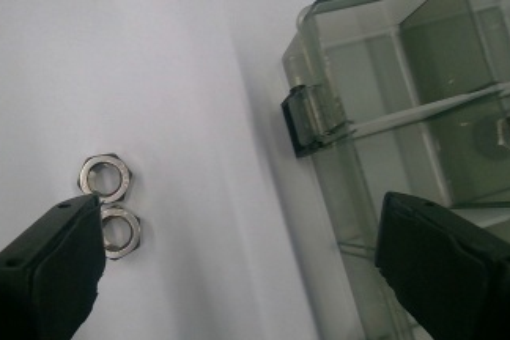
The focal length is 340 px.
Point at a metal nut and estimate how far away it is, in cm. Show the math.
Pixel: (107, 159)
Edges: (84, 165), (127, 188)
Apparent size = sqrt((127 - 84)**2 + (188 - 165)**2) = 49 px
Real size ~ 2.1 cm
Distance from the camera = focal length * real size / apparent size = 340 * 2.1 / 49 = 14.6 cm
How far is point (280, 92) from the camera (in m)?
0.166
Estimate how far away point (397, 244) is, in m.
0.087
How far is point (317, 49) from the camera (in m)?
0.129
